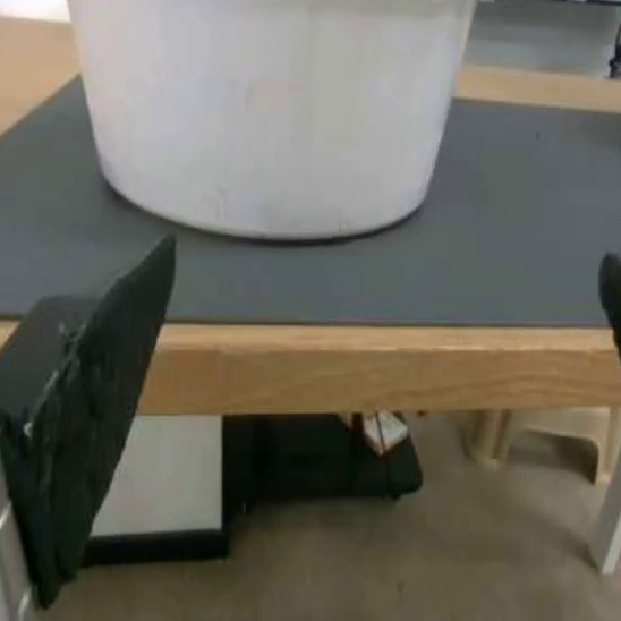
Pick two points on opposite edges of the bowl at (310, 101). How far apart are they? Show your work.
True span ≈ 18.4 cm
Edges: (79, 68), (445, 121)
Span in the image = √((445 − 79)² + (121 − 68)²) = 370 px
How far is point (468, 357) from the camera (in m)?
0.239
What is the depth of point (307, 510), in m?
1.198
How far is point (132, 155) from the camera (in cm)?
25.8
